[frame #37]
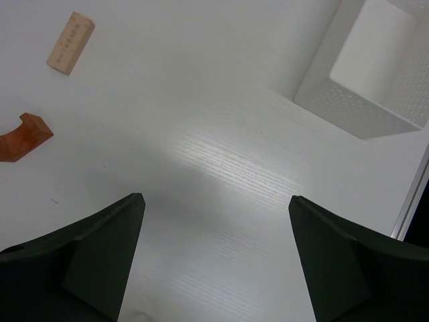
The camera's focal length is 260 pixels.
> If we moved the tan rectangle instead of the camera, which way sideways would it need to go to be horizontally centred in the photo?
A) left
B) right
B)
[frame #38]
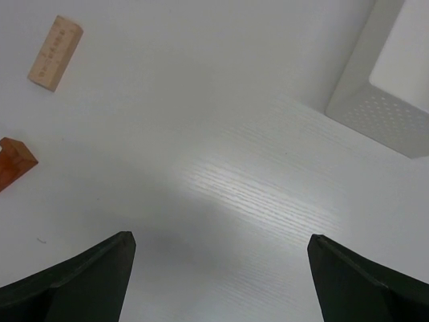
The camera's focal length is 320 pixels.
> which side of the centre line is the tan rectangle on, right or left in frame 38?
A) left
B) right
A)
